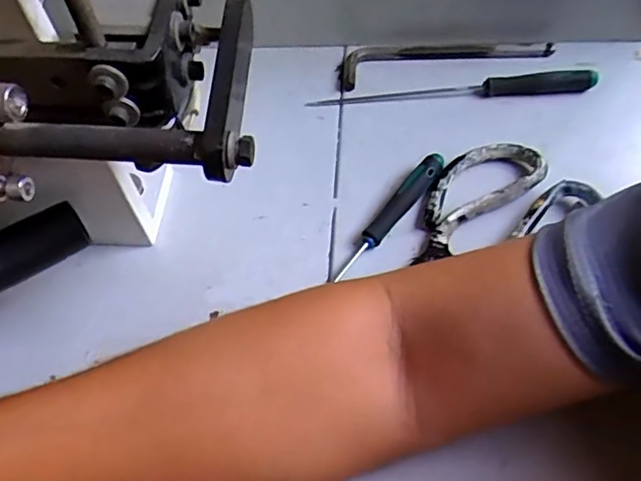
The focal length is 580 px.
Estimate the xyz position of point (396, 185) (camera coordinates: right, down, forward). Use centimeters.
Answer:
(5.7, -4.1, 43.4)

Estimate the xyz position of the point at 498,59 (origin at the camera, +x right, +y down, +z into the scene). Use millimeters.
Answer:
(148, -150, 479)

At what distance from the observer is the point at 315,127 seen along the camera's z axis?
0.471 meters

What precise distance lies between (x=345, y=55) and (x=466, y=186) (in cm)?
17.2

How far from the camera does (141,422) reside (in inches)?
9.66

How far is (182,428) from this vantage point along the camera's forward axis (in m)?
0.249

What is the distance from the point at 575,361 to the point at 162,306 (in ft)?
0.834

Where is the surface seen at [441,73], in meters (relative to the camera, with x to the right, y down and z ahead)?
(0.101, -0.140, 0.484)

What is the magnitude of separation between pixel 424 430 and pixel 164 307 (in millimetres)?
192

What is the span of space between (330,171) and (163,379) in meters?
0.230

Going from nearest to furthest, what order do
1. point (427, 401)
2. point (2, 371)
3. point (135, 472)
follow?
point (135, 472)
point (427, 401)
point (2, 371)

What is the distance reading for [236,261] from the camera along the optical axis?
1.338ft

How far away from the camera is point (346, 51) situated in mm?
511

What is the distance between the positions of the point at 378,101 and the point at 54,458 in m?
0.352

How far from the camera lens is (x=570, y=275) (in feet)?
0.820

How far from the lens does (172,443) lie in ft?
0.811

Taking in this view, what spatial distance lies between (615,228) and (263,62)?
356mm

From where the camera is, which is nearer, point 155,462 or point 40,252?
point 155,462

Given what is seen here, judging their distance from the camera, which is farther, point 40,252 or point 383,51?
point 383,51

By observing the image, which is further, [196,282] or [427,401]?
[196,282]

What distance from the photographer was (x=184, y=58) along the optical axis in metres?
0.294

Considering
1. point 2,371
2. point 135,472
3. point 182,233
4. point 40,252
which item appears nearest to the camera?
point 135,472

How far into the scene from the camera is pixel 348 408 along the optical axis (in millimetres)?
275
